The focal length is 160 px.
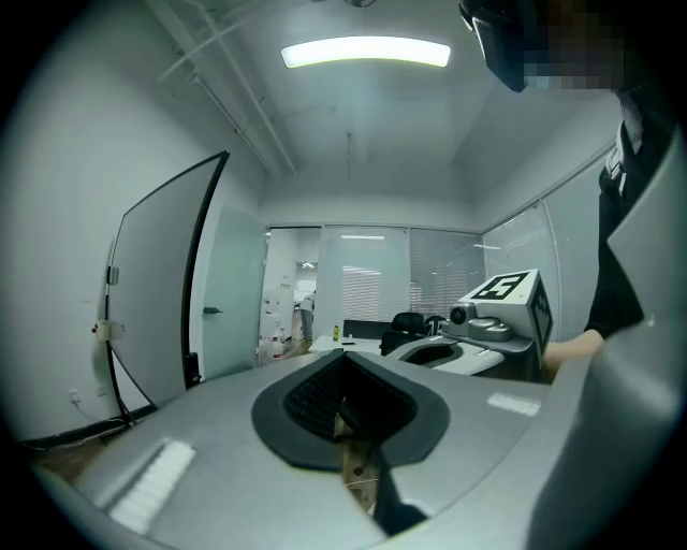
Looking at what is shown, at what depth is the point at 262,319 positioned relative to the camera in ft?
8.166

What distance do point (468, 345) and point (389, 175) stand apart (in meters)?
2.926

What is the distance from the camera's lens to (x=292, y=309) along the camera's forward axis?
327.6 centimetres

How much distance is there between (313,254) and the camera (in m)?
2.856

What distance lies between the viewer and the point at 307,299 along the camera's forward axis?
3.017 metres

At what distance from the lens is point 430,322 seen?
1603mm

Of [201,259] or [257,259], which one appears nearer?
[201,259]

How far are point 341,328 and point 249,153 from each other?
3003mm

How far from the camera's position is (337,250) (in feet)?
7.670

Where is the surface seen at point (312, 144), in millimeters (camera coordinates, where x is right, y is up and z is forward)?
(-505, 2085, 2207)

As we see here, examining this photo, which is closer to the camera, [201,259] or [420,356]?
[420,356]

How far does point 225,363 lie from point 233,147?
298.7 cm

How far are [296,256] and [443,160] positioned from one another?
3154 millimetres

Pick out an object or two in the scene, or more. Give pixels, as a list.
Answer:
- whiteboard [161, 285]

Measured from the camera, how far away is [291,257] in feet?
9.534

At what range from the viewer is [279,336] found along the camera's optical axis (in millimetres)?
2829

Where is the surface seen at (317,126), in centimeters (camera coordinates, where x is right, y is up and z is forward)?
(-39.0, 213.4, 186.8)

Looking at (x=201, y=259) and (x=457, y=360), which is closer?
(x=457, y=360)
